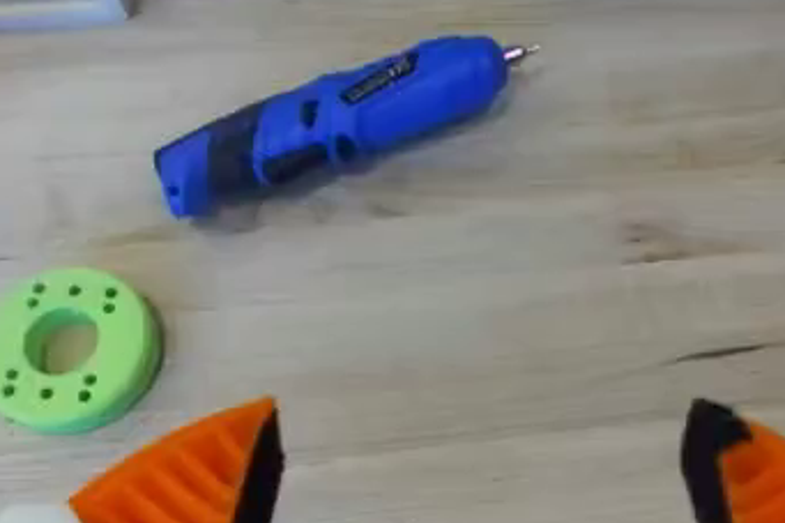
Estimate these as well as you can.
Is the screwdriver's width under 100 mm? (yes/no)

yes

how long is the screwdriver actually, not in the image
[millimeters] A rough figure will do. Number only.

226

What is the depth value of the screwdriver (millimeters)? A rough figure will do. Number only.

453

